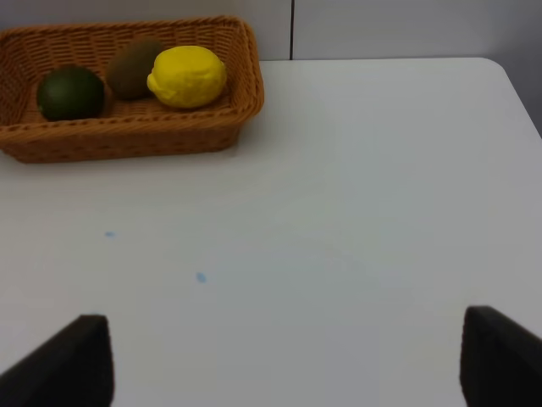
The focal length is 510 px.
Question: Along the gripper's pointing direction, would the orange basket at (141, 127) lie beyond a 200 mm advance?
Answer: Yes

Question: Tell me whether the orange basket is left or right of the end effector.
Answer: left

